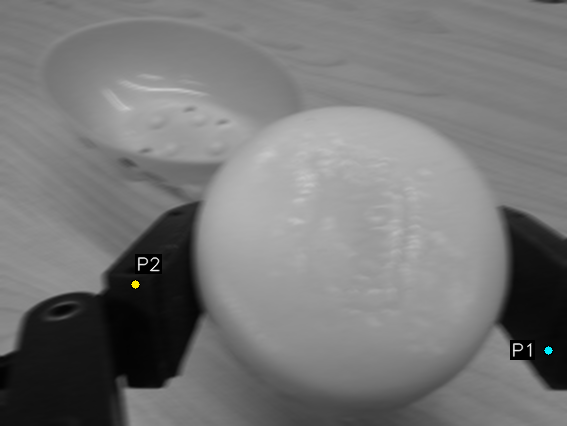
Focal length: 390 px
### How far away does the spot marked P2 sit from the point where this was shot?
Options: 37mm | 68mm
68mm

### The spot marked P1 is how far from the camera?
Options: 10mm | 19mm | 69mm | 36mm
69mm

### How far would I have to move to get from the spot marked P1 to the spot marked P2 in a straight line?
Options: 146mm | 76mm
76mm

